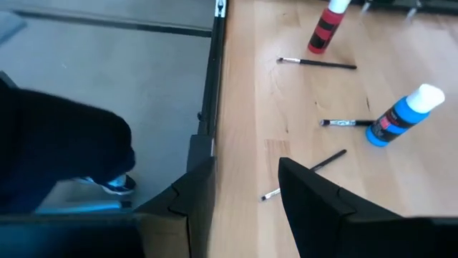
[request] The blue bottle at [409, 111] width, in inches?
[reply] About 1.3 in
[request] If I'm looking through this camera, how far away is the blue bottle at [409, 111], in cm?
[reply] About 27.1 cm
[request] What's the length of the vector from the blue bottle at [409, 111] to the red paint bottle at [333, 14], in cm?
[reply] About 18.5 cm
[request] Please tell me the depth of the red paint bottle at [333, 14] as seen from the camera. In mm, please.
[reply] About 357 mm
